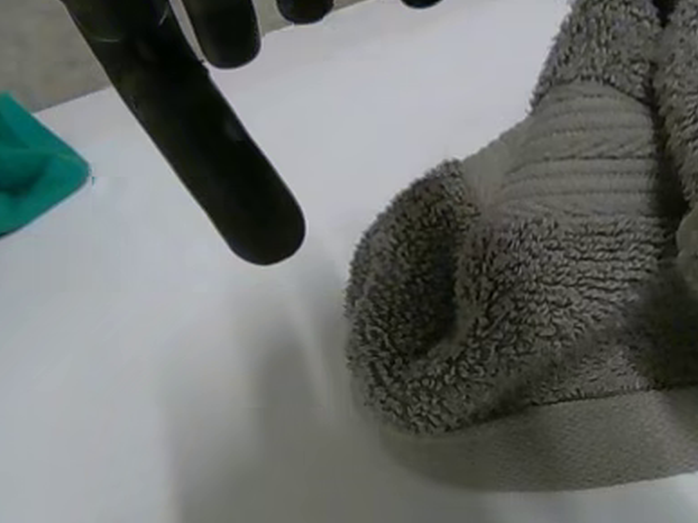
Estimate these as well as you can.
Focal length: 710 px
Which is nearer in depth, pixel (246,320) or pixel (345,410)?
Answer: pixel (345,410)
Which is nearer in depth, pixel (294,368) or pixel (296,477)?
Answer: pixel (296,477)
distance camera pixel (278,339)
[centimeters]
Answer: 24.7
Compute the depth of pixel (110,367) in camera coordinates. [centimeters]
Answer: 26.4
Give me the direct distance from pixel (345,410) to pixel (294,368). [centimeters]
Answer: 3.0
